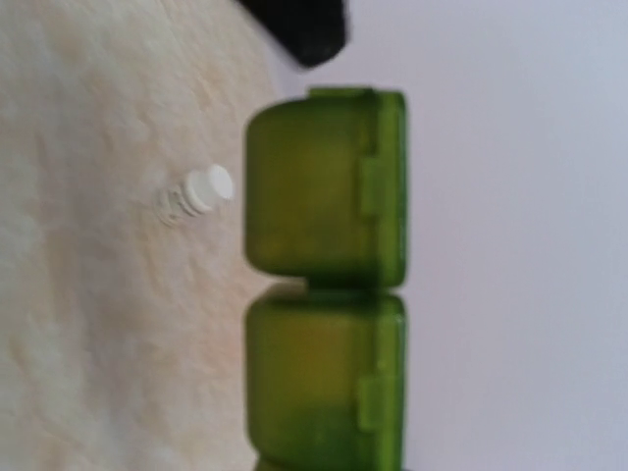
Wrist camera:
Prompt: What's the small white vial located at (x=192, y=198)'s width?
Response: Approx. 3.0 centimeters

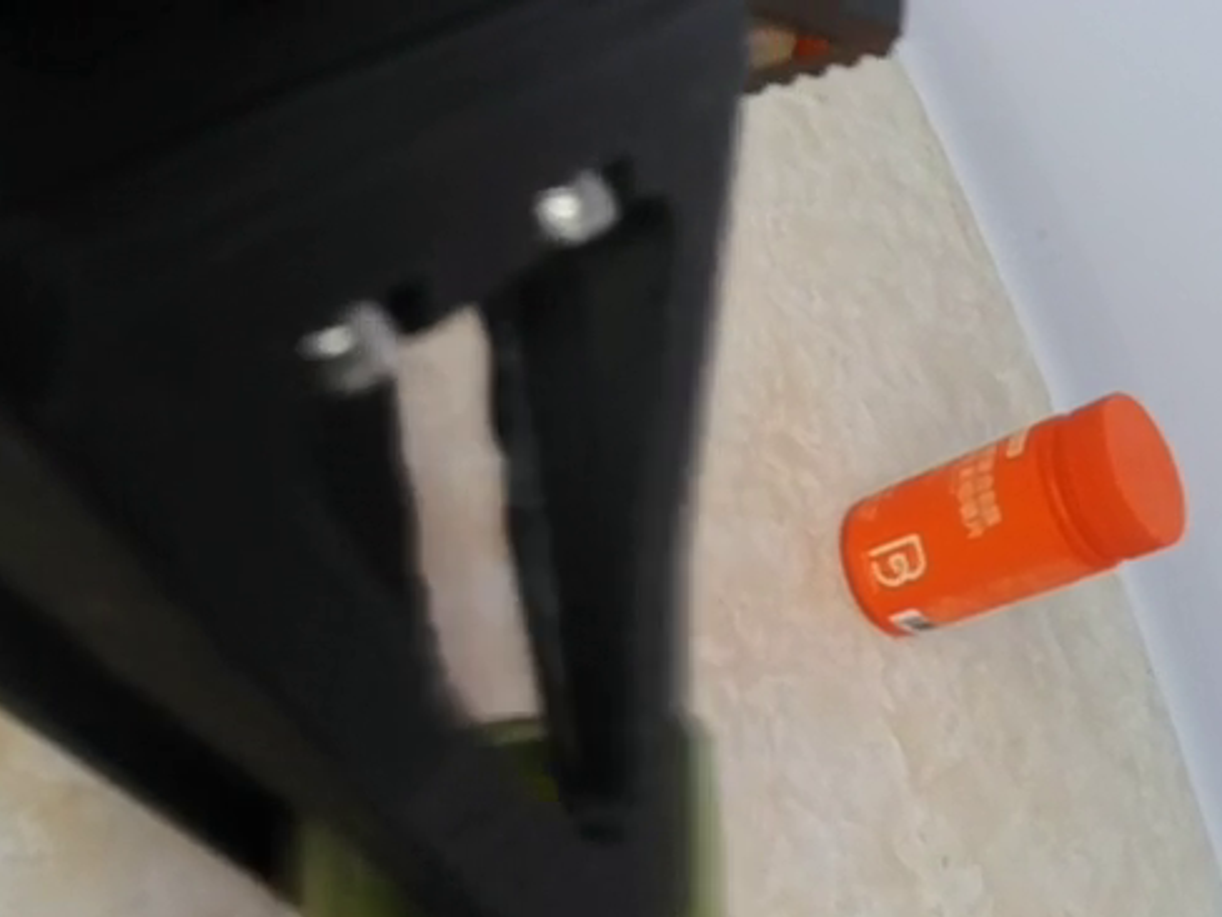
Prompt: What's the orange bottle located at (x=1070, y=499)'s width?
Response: Approx. 4.9 centimeters

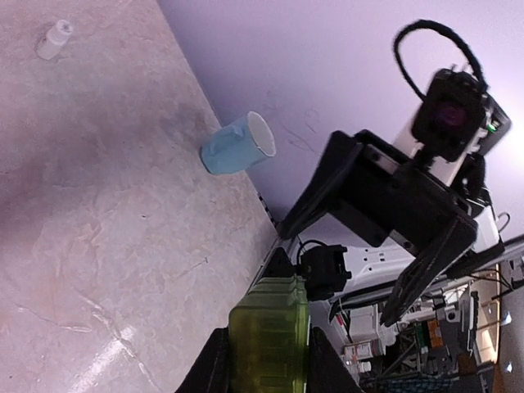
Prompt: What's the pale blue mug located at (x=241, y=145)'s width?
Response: Approx. 7.6 centimeters

